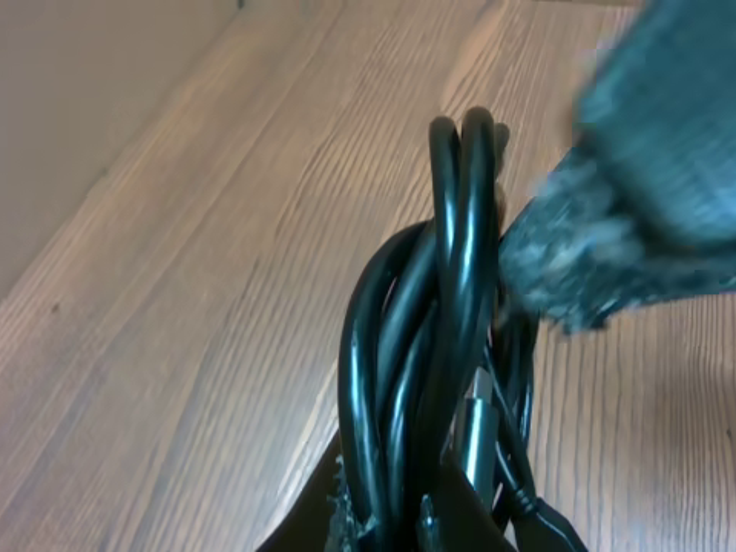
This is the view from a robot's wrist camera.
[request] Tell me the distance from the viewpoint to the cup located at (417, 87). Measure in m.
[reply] Not visible
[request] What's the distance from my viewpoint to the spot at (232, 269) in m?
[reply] 0.517 m
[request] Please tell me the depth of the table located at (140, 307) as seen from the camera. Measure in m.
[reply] 0.510 m
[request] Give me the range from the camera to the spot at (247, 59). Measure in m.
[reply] 0.718 m
